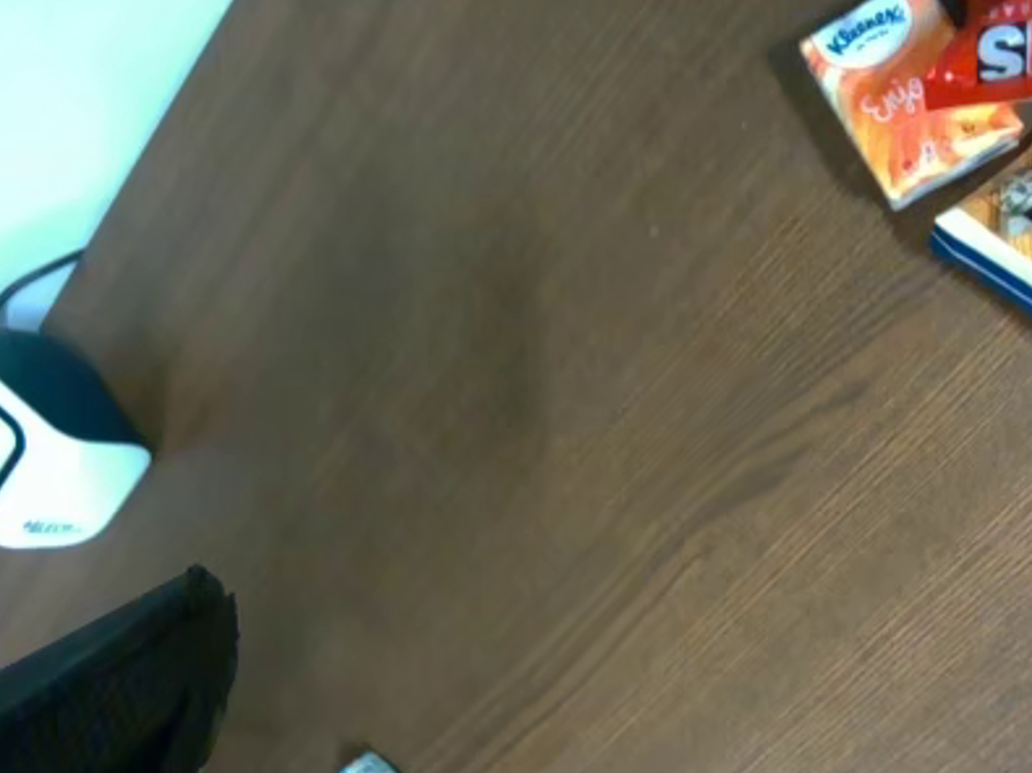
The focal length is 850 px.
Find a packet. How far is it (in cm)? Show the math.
Pixel: (871, 53)
Edges: (859, 5), (960, 170)
Size in pixels = √((960 - 859)² + (170 - 5)²) = 193 px
Real size ≈ 7.4 cm
Depth = focal length × real size / size in pixels = 850 × 7.4 / 193 = 32.6 cm
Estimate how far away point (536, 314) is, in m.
0.41
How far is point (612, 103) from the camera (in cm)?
39.8
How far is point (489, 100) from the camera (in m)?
0.43
